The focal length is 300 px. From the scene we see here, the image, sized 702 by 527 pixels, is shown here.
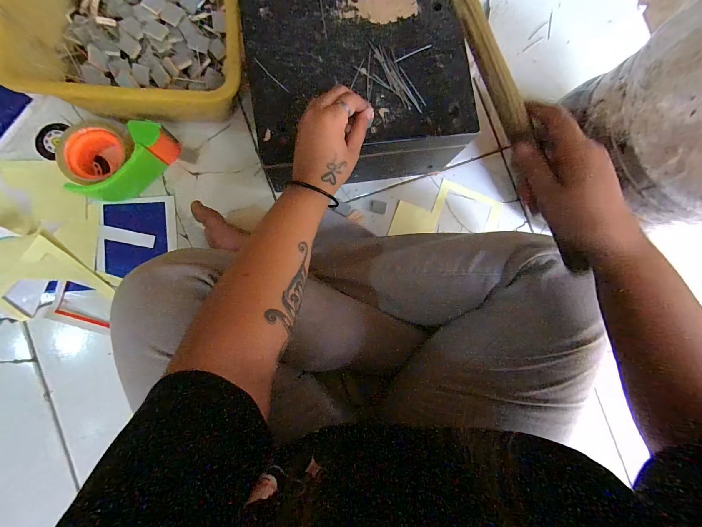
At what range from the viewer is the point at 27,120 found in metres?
0.44

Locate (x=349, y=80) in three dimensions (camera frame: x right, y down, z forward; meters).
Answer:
(-0.002, -0.226, 0.365)

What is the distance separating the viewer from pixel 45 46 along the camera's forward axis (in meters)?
0.38

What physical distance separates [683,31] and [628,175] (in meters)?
0.13

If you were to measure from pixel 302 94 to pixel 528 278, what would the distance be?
0.33 metres

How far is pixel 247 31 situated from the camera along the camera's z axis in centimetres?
34.9

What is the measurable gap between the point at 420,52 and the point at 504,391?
41.3 cm

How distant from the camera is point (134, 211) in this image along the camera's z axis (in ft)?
1.50

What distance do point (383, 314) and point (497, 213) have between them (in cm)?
29.5

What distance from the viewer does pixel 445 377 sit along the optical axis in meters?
0.34

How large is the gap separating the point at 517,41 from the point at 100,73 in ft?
2.21

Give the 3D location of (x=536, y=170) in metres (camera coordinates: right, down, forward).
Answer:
(0.163, -0.082, 0.260)

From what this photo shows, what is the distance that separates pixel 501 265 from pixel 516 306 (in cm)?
4.6

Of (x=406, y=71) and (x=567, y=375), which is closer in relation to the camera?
(x=567, y=375)

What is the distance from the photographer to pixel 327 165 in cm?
30.1

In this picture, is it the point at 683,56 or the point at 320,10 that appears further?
the point at 320,10

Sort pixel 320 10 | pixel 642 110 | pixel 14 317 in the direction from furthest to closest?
1. pixel 14 317
2. pixel 320 10
3. pixel 642 110

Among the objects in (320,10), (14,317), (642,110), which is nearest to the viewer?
(642,110)

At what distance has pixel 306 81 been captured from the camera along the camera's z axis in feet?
1.17

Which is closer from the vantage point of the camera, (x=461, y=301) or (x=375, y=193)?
(x=461, y=301)

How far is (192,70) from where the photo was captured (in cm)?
41.5

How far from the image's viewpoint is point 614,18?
57.7 centimetres

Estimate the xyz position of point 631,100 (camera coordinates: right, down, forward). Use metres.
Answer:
(0.291, -0.169, 0.307)
